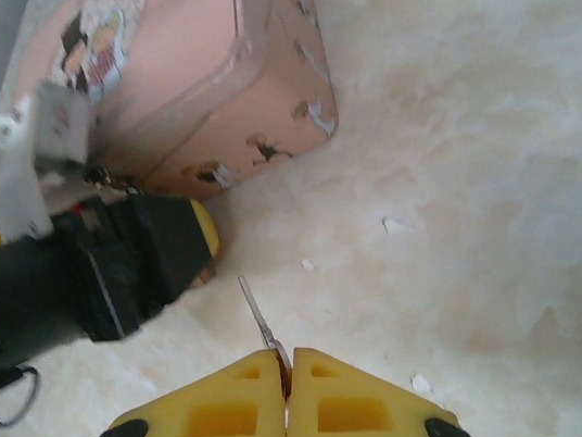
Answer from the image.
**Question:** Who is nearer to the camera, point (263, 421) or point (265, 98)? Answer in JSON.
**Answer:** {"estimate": "point (263, 421)"}

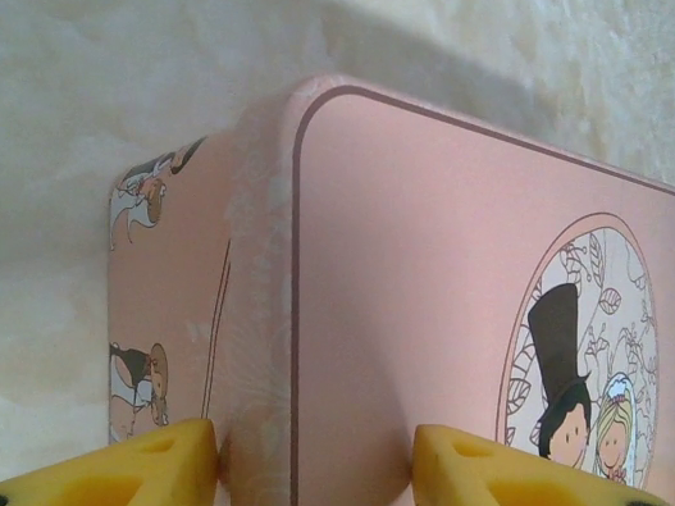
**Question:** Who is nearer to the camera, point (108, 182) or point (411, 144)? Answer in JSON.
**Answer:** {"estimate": "point (411, 144)"}

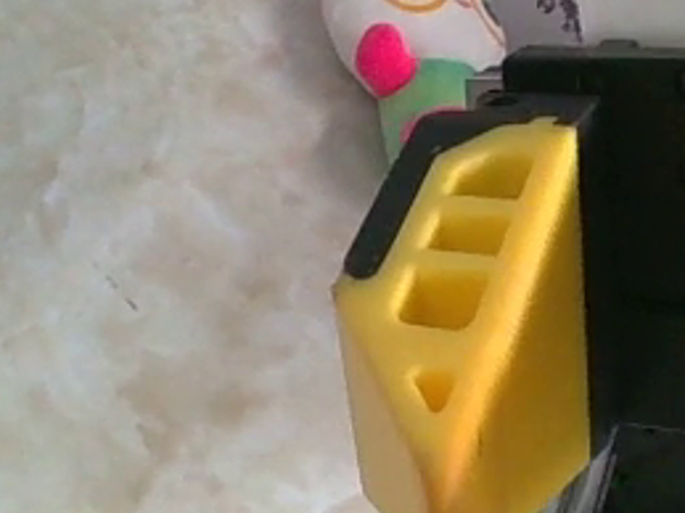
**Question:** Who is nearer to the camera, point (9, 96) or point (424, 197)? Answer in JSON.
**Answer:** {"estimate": "point (424, 197)"}

